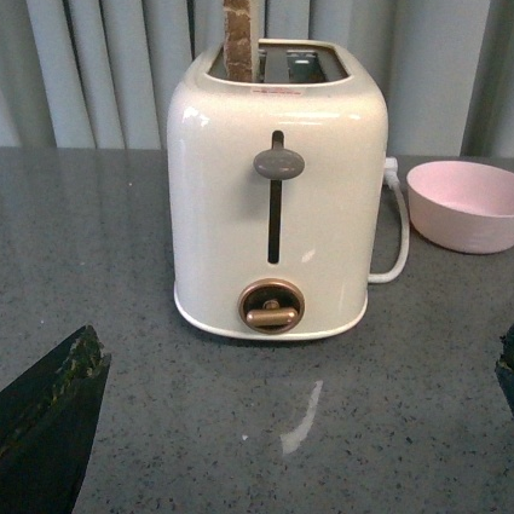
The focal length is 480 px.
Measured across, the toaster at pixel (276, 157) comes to 4.6 inches.
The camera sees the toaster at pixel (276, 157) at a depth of 8.9 inches.
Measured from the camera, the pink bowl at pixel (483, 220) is 15.2 inches away.
